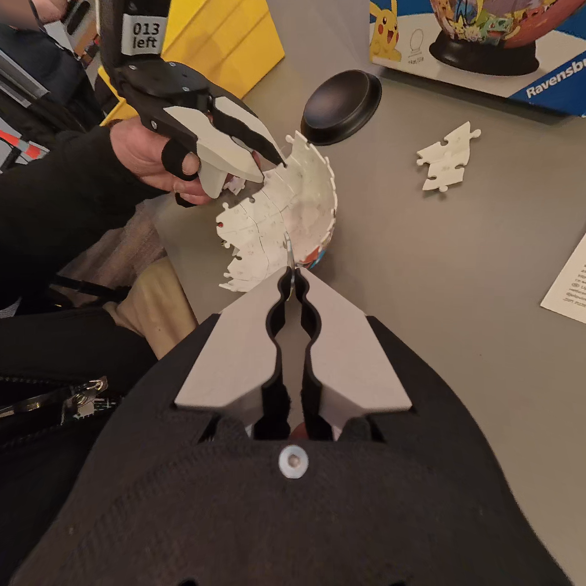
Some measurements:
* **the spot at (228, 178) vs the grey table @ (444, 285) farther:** spot at (228, 178)
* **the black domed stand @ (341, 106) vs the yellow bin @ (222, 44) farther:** yellow bin
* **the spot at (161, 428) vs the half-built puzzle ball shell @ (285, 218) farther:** half-built puzzle ball shell @ (285, 218)
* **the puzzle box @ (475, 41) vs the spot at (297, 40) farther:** spot at (297, 40)
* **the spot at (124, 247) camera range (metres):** 1.928
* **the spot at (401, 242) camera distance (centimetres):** 19.8
